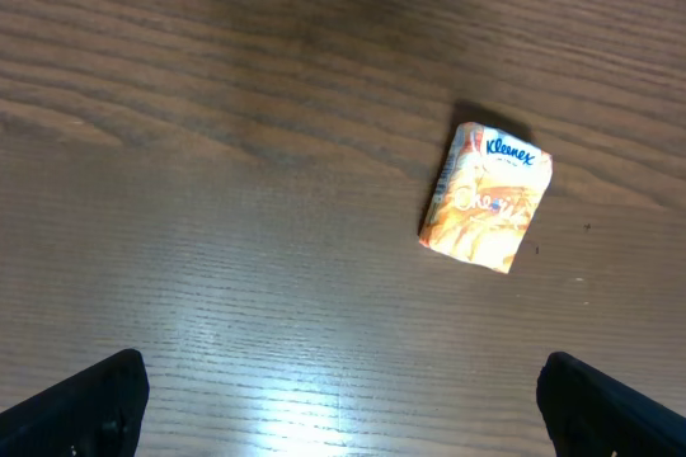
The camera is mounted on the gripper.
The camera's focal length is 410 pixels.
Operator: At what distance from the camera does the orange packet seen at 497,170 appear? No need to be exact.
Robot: about 9 inches
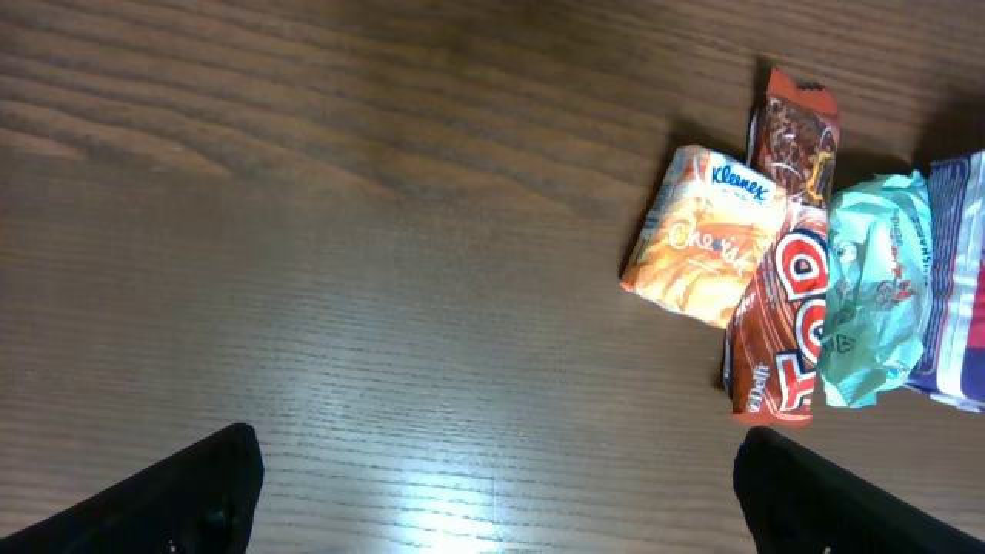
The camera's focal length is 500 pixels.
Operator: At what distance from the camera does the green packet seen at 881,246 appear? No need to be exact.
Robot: about 9 inches
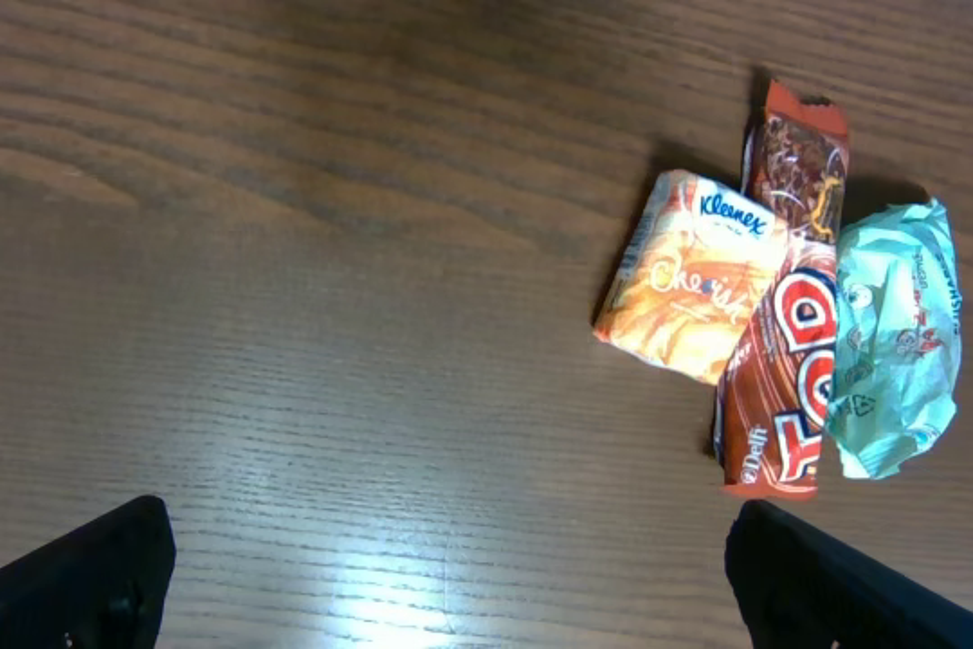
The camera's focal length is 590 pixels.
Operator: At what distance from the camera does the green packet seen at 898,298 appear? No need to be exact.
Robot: about 9 inches
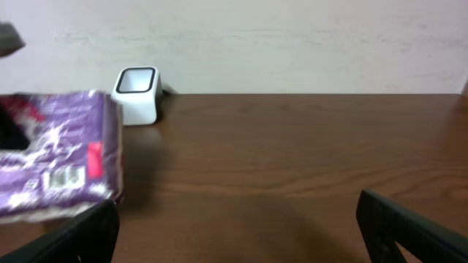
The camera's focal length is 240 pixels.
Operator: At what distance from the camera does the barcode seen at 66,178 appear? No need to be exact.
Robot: about 9 inches
